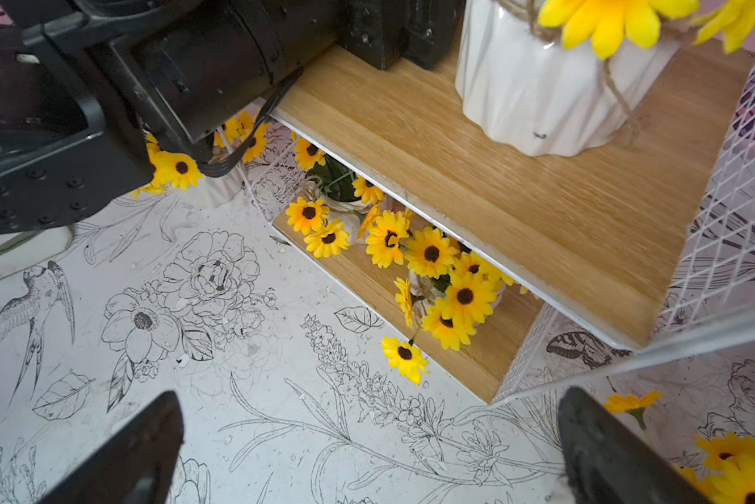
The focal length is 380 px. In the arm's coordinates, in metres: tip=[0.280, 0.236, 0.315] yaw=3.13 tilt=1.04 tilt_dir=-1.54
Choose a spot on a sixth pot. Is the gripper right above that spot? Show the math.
Sixth pot: at (754, 494)
Where the gripper would land: (395, 448)
Gap right in the image: about 0.189 m
Gap up in the image: about -0.022 m
Image right, in the arm's axes = (cos(yaw), sin(yaw)) = (cos(3.13), sin(3.13)) = (-1.000, 0.012)
Image up, in the arm's axes = (-sin(yaw), cos(yaw)) = (-0.012, -1.000)
Move = gap right * image right + gap up * image up = 0.189 * (-1.000, 0.012) + (-0.022) * (-0.012, -1.000) = (-0.189, 0.024) m
New position = tip + move = (0.280, 0.236) + (-0.189, 0.024) = (0.091, 0.260) m
Distance to move = sqrt((-0.189)^2 + 0.024^2) = 0.191 m
Lined up (within 0.02 m)? 0.191 >= 0.02, so no
